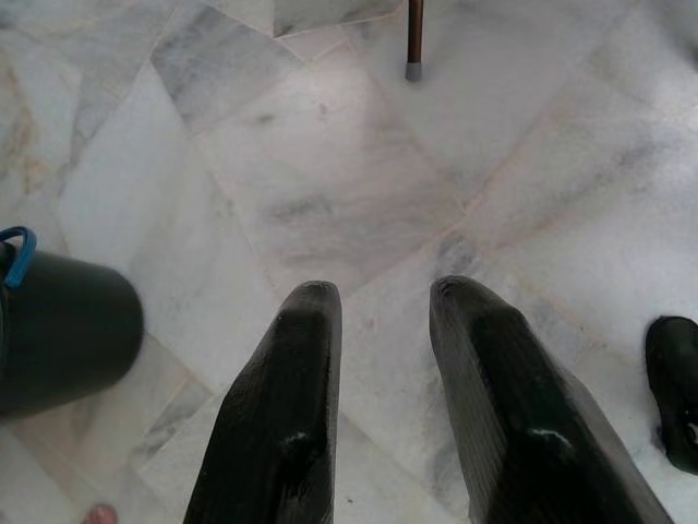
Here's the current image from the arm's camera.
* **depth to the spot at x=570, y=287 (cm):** 61.0
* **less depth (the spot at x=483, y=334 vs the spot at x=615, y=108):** spot at x=483, y=334
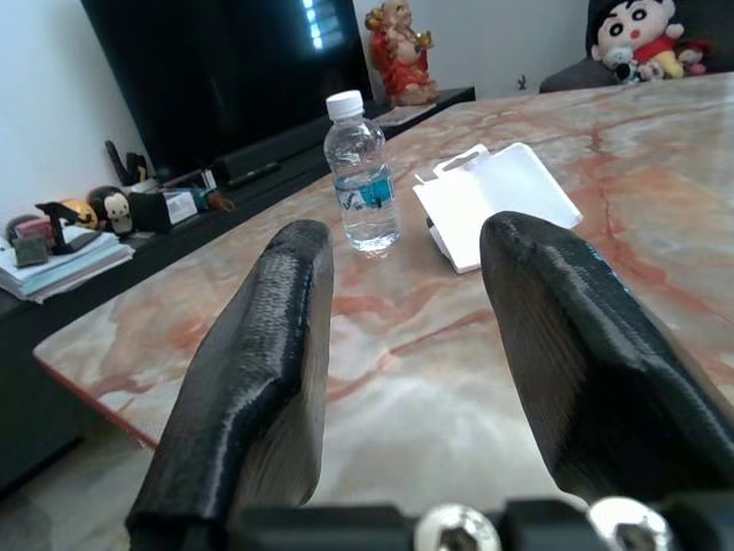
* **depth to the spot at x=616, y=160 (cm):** 47.9
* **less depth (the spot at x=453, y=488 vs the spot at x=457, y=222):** spot at x=453, y=488
